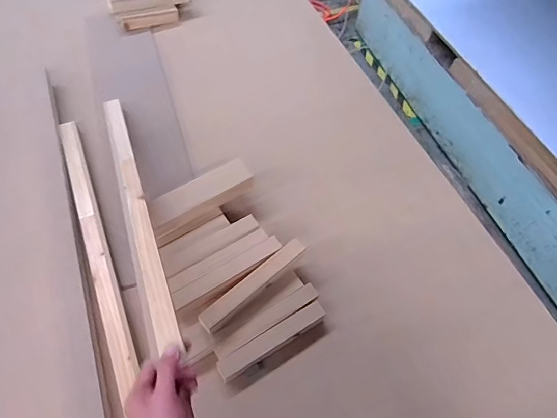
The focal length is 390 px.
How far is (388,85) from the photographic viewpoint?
216.4 centimetres

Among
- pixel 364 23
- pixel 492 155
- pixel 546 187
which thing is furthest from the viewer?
pixel 364 23

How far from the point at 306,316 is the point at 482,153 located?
4.345 ft

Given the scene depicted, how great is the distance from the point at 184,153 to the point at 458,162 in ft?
4.626

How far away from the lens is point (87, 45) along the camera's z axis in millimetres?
1103

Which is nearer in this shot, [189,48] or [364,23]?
[189,48]

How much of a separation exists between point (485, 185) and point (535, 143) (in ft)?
0.987

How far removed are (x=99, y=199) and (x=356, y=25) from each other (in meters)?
2.073

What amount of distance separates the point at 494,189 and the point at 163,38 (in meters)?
1.425

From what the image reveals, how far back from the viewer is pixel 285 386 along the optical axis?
0.688m

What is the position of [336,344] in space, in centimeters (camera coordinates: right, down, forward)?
(11.0, 25.5, 73.9)

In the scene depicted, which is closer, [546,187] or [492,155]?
[546,187]

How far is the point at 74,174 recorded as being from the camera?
859 millimetres

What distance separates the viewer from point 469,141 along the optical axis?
1725mm

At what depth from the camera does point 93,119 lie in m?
0.973

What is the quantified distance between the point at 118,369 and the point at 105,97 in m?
0.685

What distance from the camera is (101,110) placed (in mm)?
989

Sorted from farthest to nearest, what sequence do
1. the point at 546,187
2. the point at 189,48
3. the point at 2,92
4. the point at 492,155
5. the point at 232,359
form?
the point at 492,155 > the point at 546,187 > the point at 189,48 > the point at 2,92 > the point at 232,359

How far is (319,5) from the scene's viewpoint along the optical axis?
2.553 m

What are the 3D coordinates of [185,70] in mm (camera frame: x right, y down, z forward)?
(-270, -403, 1140)

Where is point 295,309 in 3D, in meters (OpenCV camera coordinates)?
(0.031, 0.186, 0.725)

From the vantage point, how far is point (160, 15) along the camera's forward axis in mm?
1198

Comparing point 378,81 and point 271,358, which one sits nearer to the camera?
point 271,358
